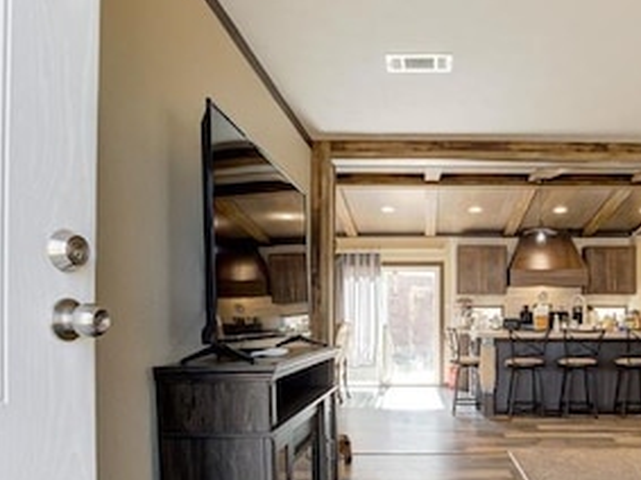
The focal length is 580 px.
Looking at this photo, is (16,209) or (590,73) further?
(590,73)

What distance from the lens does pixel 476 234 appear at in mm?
8542

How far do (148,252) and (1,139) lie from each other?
119 cm

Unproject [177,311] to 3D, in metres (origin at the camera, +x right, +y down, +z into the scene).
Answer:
(-0.47, 0.26, 2.11)

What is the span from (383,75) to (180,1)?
1.35m

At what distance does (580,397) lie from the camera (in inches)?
234

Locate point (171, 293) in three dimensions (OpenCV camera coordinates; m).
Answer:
(-0.48, 0.20, 2.08)

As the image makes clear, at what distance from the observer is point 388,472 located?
383 centimetres

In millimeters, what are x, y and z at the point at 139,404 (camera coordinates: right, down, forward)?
(-536, 512, 1840)

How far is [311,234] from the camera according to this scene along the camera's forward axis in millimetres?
4492

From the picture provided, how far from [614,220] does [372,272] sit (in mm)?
3597

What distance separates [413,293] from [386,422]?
11.1ft

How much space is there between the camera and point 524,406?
605cm

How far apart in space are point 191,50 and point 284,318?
1.14 metres

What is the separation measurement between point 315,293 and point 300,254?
154 centimetres

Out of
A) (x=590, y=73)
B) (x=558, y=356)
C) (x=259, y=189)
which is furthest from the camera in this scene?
(x=558, y=356)

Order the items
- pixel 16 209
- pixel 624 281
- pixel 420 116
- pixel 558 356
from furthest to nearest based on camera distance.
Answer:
pixel 624 281 → pixel 558 356 → pixel 420 116 → pixel 16 209

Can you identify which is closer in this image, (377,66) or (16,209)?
(16,209)

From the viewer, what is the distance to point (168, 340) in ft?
6.68

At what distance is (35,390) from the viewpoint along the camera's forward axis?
2.54ft

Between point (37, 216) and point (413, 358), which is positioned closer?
point (37, 216)

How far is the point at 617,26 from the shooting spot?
2667mm

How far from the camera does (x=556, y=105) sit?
371 cm
